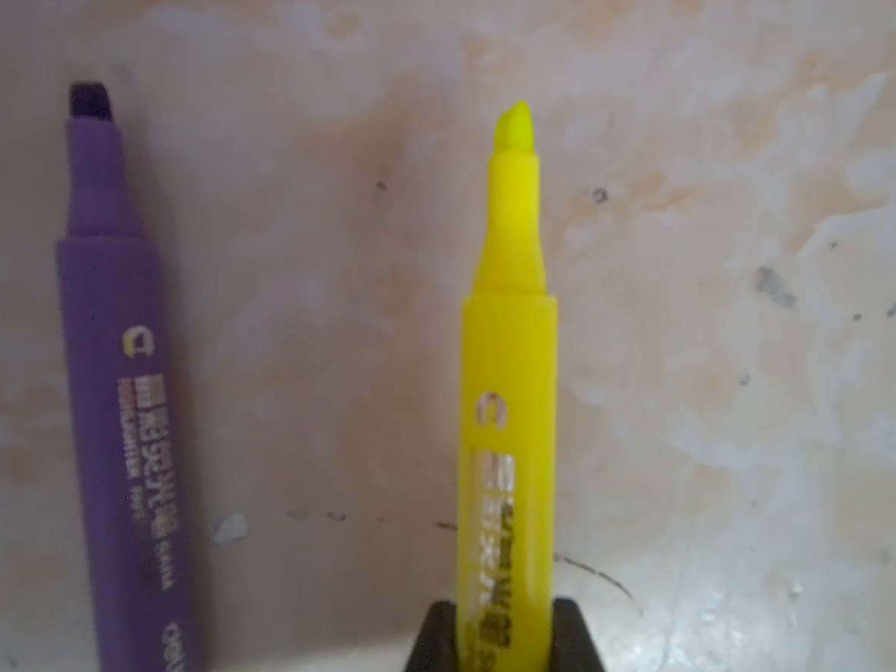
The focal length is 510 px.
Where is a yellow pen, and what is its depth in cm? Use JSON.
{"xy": [514, 389], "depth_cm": 7.1}
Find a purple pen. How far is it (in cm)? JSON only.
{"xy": [110, 278], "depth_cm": 8.7}
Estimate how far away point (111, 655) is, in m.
0.089
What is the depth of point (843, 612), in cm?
12.3
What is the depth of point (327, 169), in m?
0.102
